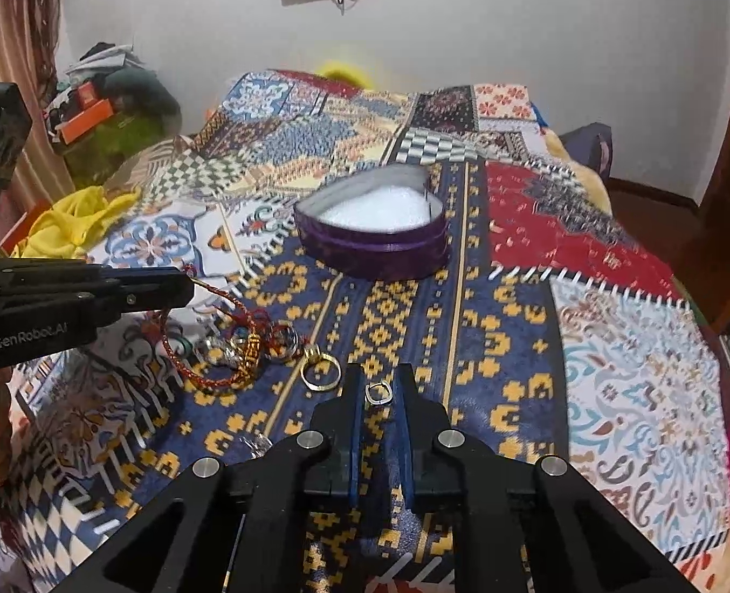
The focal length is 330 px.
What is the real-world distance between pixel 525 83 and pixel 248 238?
1438mm

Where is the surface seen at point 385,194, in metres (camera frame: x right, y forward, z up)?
(0.015, 0.232, 0.073)

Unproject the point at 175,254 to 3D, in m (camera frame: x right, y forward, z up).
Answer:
(-0.150, 0.232, 0.033)

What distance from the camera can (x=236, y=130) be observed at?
0.54 metres

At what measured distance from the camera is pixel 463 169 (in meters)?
0.28

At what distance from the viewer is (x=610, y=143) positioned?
0.98m

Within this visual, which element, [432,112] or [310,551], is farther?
[432,112]

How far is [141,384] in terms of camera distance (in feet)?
0.47

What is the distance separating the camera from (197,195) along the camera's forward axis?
0.999 feet

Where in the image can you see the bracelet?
(215,335)

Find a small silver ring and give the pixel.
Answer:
[378,394]

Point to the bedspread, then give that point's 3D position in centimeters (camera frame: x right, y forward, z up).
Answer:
[627, 356], at (12.8, 12.3, -3.0)

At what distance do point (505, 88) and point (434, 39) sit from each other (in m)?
0.72

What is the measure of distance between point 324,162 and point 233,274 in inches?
6.71

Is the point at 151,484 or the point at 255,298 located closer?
the point at 151,484

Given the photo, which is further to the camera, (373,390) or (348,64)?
(348,64)

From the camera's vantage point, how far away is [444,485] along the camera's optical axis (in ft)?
0.22

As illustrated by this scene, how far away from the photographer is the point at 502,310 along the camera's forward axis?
0.519 ft

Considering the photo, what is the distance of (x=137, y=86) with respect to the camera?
110.9 centimetres

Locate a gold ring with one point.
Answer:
(321,373)

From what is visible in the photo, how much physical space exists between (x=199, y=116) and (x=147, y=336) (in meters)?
1.77
